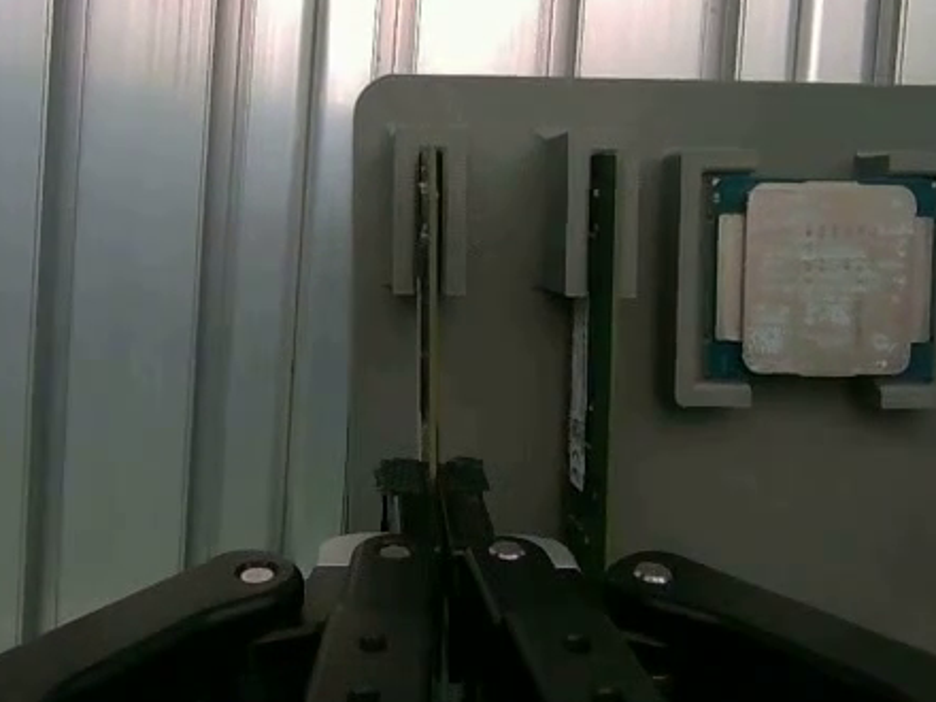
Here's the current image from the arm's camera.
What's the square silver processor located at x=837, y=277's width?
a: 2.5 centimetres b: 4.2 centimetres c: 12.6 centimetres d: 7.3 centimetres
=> b
